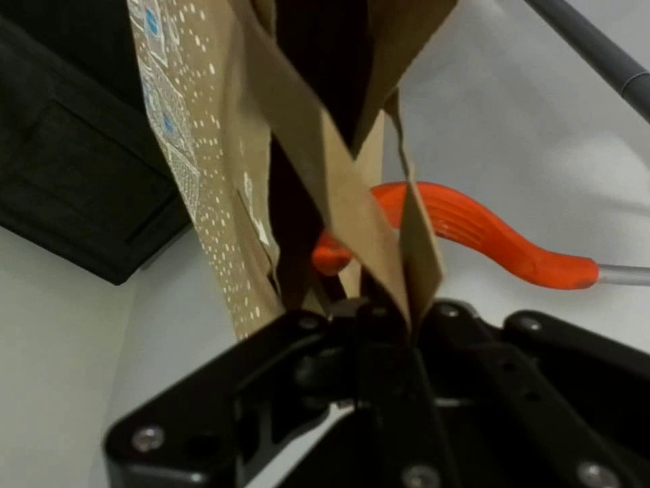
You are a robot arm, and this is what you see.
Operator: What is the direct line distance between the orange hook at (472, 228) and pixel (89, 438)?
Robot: Just about 127.4 cm.
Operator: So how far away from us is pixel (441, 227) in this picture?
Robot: 23.1 cm or so.
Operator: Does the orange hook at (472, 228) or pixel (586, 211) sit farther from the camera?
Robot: That would be pixel (586, 211).
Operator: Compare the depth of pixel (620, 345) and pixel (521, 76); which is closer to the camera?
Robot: The closer one is pixel (620, 345).
